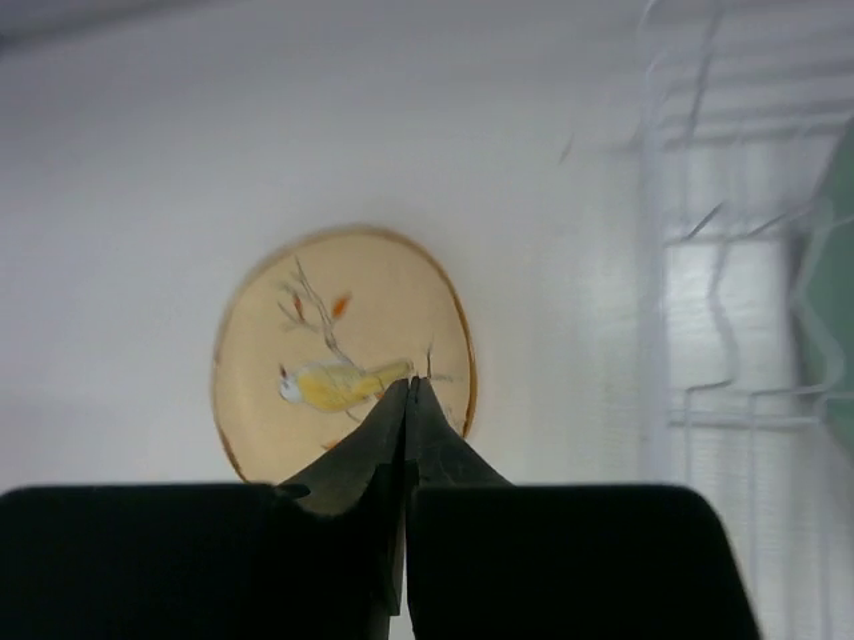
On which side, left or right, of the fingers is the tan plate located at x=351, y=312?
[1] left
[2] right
1
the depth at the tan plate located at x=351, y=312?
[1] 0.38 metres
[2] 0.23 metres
1
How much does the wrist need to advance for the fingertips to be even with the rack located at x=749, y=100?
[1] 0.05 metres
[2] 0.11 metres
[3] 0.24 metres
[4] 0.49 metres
3
